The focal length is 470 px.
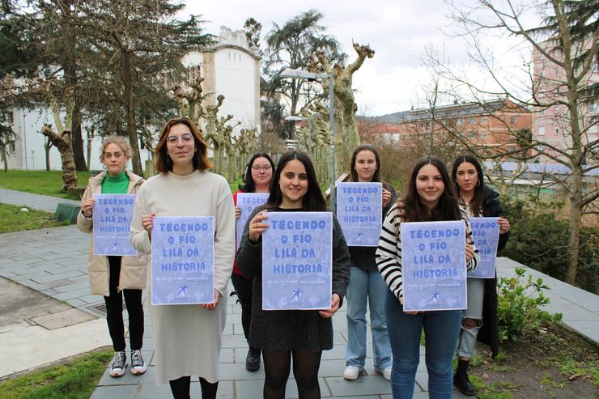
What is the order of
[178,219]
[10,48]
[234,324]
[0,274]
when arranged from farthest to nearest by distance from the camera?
[10,48]
[0,274]
[234,324]
[178,219]

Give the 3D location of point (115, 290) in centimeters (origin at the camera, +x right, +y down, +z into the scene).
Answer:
(-152, 75, 389)

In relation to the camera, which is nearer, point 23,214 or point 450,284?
point 450,284

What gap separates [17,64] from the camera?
2727cm

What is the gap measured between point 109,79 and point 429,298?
1532cm

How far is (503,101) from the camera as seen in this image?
11.1 metres

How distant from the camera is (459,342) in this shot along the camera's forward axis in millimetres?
3801

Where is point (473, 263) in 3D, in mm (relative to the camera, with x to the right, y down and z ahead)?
(1101, 404, 2982)

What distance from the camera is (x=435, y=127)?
757 inches

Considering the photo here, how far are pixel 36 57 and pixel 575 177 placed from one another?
27868mm

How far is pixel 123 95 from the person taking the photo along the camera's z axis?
52.5 feet

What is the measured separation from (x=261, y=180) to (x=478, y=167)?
1.84 m

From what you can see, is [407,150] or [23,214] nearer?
[23,214]

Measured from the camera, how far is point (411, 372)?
3.01 meters

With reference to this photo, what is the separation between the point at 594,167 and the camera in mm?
9984

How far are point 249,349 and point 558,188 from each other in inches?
472

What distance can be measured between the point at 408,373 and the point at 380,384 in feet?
3.26

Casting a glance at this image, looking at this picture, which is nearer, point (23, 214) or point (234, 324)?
point (234, 324)

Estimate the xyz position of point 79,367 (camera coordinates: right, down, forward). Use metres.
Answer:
(-1.97, 1.50, 4.23)

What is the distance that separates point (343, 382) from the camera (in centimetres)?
395

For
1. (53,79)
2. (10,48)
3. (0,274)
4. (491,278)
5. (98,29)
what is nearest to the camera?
(491,278)

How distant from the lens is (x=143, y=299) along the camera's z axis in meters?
6.51

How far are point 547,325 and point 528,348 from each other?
0.71 meters
